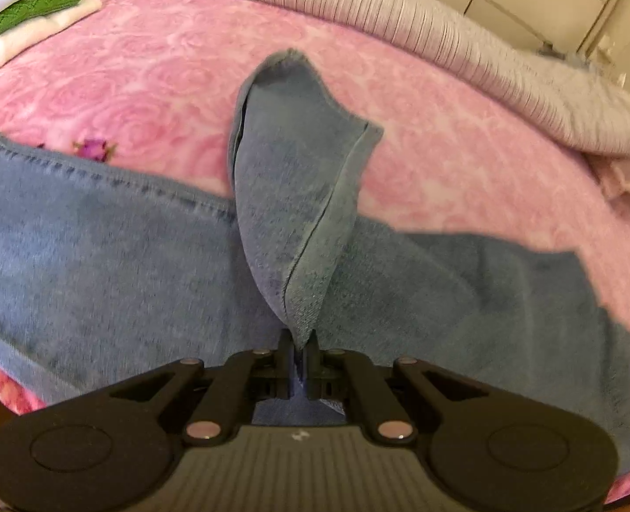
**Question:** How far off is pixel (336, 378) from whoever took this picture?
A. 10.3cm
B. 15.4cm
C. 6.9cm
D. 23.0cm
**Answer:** A. 10.3cm

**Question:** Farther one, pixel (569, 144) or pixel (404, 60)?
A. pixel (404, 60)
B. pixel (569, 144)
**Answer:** B. pixel (569, 144)

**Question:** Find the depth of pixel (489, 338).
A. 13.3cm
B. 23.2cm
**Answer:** B. 23.2cm

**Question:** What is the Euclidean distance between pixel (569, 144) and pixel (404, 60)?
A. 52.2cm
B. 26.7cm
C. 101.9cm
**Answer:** A. 52.2cm

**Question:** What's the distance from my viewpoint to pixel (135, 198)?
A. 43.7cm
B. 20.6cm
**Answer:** B. 20.6cm

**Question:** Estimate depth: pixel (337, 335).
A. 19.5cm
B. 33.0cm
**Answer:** A. 19.5cm

